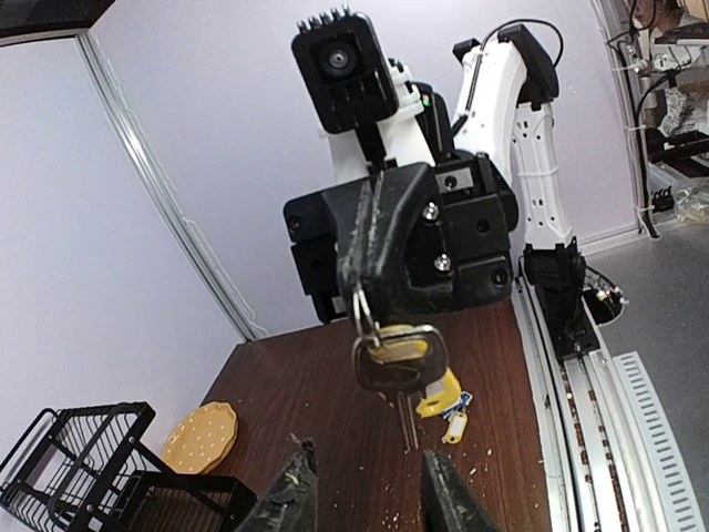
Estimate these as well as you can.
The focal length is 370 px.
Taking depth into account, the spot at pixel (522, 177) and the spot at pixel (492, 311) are 27.8 cm apart.
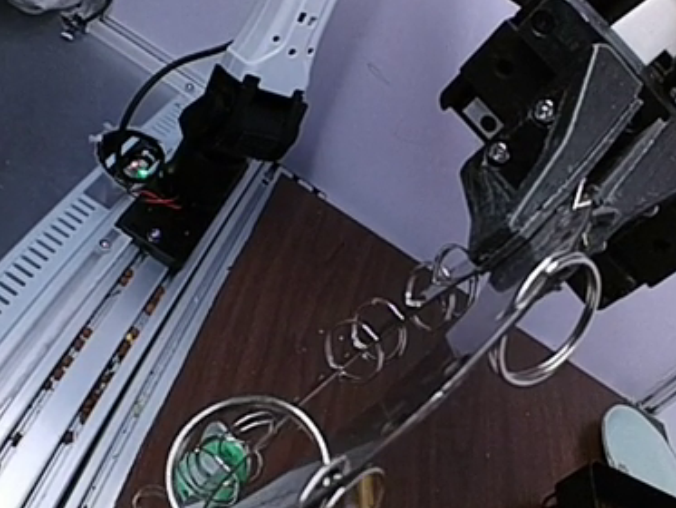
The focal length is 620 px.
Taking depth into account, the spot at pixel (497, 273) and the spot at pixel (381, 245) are 60.0 cm apart.
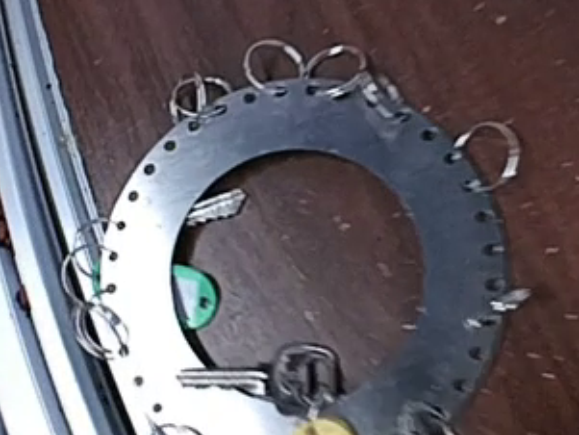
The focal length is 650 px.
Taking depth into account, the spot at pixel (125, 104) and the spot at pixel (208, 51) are 4.0 cm apart.
